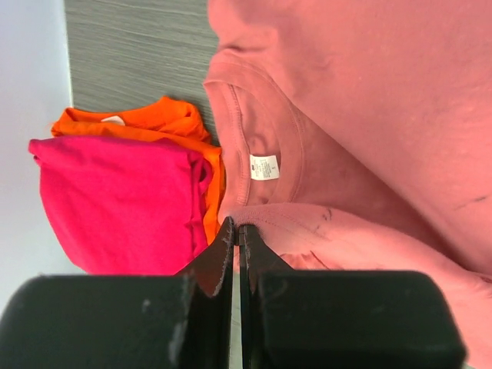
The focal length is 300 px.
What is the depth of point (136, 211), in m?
0.329
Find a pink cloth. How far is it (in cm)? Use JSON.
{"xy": [124, 203], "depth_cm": 33.7}
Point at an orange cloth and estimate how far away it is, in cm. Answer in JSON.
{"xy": [173, 119], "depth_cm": 32.2}
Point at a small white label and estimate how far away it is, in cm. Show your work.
Pixel: (264, 168)
Edge pixels: (264, 157), (264, 180)
Apparent span = 180 - 157 = 23 px
Real span ≈ 2.4 cm
Distance = focal length × real span / apparent span = 300 × 2.4 / 23 = 31.3 cm
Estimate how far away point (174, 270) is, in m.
0.331
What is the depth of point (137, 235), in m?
0.335
